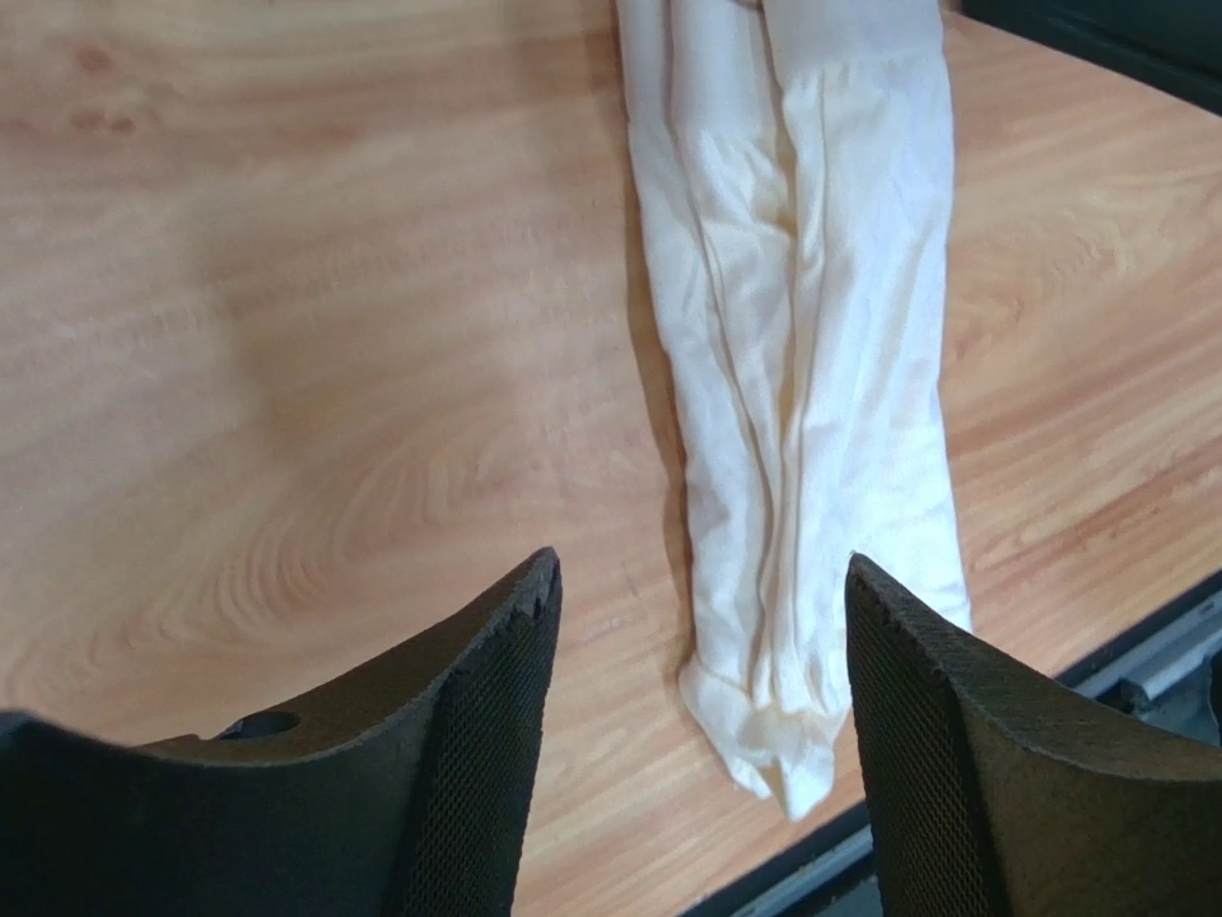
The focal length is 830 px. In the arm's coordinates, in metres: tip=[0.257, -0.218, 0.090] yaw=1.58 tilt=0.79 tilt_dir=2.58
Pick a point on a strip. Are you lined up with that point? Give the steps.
Strip: pixel (816, 381)
Going straight down, the gripper lands at: (553, 471)
Gap right in the image ≈ 0.067 m
Gap up in the image ≈ 0.023 m
Image right, in the arm's axes = (cos(yaw), sin(yaw)) = (cos(1.58), sin(1.58)) = (-0.009, 1.000)
Image up, in the arm's axes = (-sin(yaw), cos(yaw)) = (-1.000, -0.009)
Move = gap right × image right + gap up × image up = 0.067 × (-0.009, 1.000) + 0.023 × (-1.000, -0.009) = (-0.024, 0.067) m
New position = tip + move = (0.257, -0.218) + (-0.024, 0.067) = (0.233, -0.151) m
Distance to move = √((-0.024)² + 0.067²) = 0.071 m
Lined up (within 0.02 m)? 0.071 ≥ 0.02, so no
